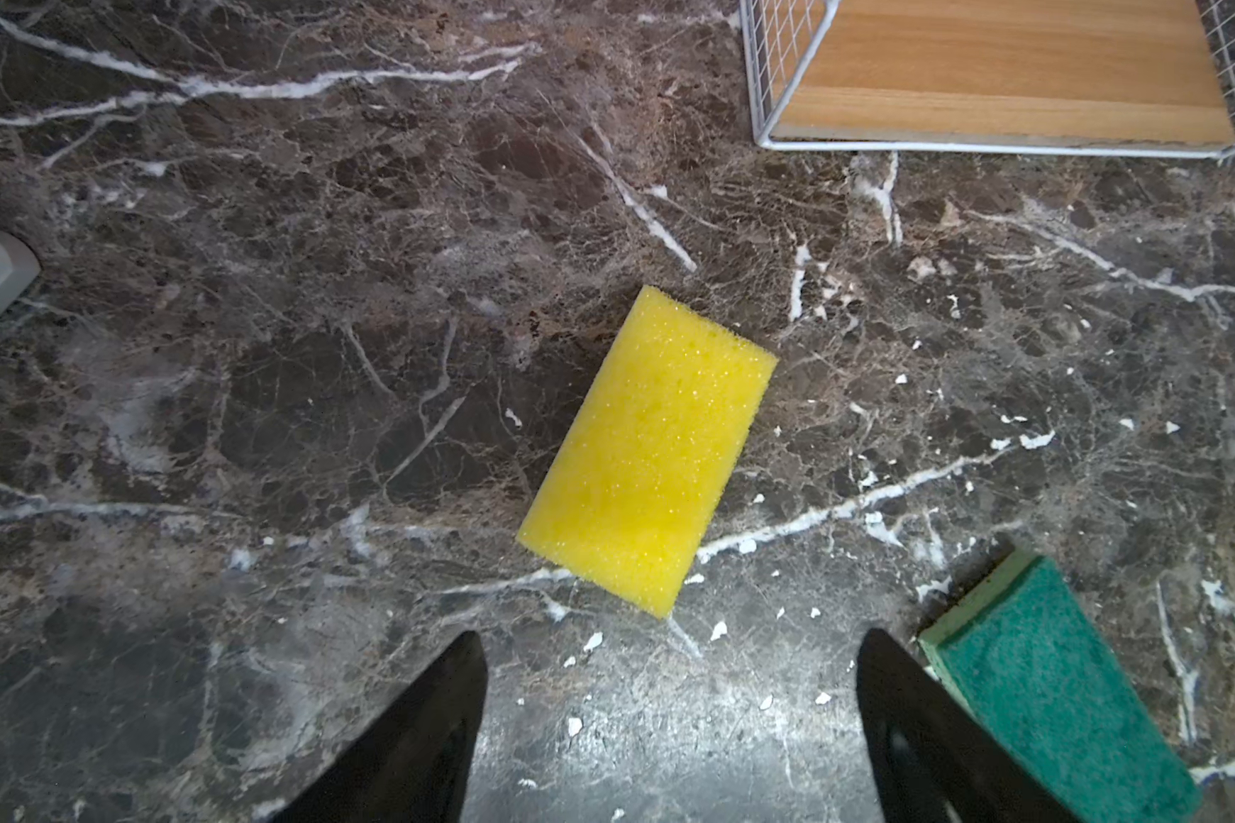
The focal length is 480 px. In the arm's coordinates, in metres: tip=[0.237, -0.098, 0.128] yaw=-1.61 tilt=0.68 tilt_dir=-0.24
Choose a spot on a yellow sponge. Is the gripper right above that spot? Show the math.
Yellow sponge: pixel (647, 452)
Going straight down, the gripper lands at: (623, 572)
Gap right in the picture ~ 0.009 m
Gap up in the picture ~ 0.044 m
Picture right, in the arm's axes = (cos(yaw), sin(yaw)) = (cos(-1.61), sin(-1.61)) = (-0.039, -0.999)
Picture up, in the arm's axes = (-sin(yaw), cos(yaw)) = (0.999, -0.039)
Move = gap right * picture right + gap up * picture up = 0.009 * (-0.039, -0.999) + 0.044 * (0.999, -0.039) = (0.044, -0.011) m
New position = tip + move = (0.237, -0.098) + (0.044, -0.011) = (0.281, -0.109) m
Distance to move = sqrt(0.044**2 + (-0.011)**2) = 0.045 m
Lined up (within 0.02 m)? 0.045 >= 0.02, so no
